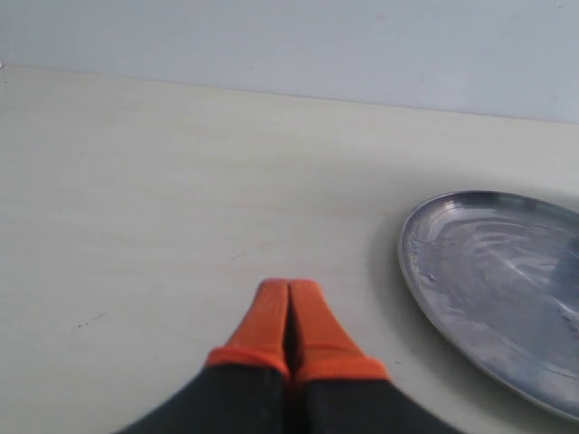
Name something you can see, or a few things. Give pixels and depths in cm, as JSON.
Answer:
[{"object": "plate", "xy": [498, 280], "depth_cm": 37.3}]

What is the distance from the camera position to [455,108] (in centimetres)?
68.1

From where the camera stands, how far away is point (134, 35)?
0.606 m

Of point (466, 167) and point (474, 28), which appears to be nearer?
point (466, 167)

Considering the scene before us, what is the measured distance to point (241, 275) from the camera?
0.350 m

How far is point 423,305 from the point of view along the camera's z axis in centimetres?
32.6

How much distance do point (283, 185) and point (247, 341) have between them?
0.381 meters

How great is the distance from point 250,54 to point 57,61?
0.878 feet

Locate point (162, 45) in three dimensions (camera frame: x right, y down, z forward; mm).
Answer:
(-172, -208, 615)

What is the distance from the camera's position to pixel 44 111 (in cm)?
53.3

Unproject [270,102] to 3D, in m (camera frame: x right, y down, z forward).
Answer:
(-0.024, -0.134, 0.633)

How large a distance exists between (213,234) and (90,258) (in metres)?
0.097

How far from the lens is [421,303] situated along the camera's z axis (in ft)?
1.070

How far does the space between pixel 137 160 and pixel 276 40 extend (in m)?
0.269

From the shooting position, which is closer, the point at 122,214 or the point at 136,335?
the point at 136,335

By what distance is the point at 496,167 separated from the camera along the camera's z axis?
1.802 ft

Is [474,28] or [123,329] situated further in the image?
[474,28]

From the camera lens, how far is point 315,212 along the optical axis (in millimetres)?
431
